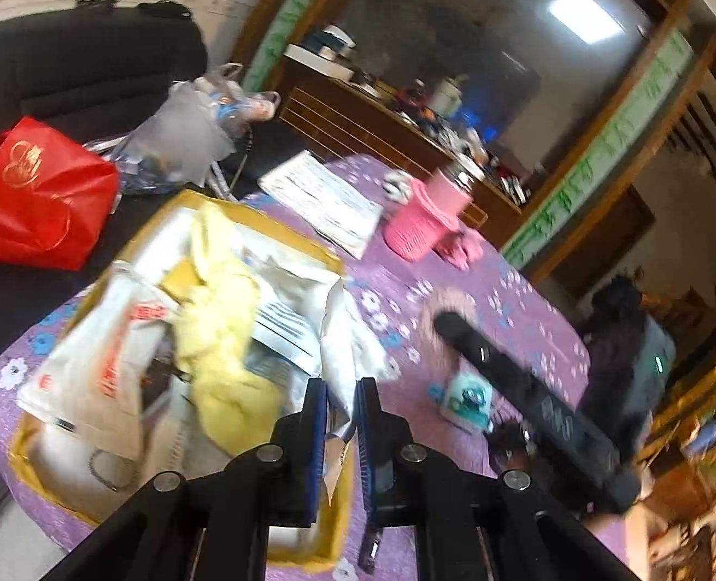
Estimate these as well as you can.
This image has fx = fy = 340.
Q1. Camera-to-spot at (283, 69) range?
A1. 115.0 centimeters.

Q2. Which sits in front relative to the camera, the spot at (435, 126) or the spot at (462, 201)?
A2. The spot at (462, 201).

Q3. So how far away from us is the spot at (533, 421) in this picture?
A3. 15.4 centimeters.

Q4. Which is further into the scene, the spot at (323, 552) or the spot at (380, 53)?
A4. The spot at (380, 53).

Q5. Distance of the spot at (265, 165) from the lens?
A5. 105.9 centimeters.

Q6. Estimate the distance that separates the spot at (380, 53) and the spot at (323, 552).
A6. 157.6 centimeters.

